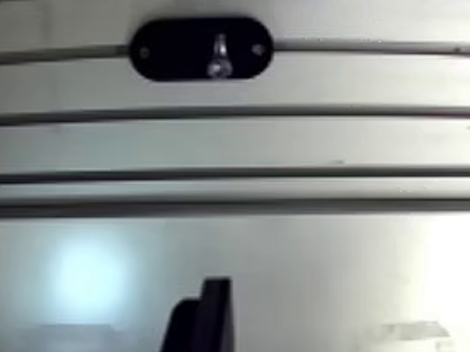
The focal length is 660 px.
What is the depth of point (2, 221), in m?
0.506
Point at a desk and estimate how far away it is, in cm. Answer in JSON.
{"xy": [327, 145], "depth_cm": 50.4}
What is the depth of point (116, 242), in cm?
51.8
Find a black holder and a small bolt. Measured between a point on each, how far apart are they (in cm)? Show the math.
Black holder: at (169, 50), depth ≈ 45.6 cm
Small bolt: at (218, 53), depth ≈ 43.4 cm
Gap in the image plane ≈ 3.9 cm
Depth gap = 45.6 - 43.4 = 2.2 cm
Straight-line distance = √(gap in the image plane² + depth gap²) = √(3.9² + 2.2²) = 4.5 cm
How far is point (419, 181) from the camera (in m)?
0.522
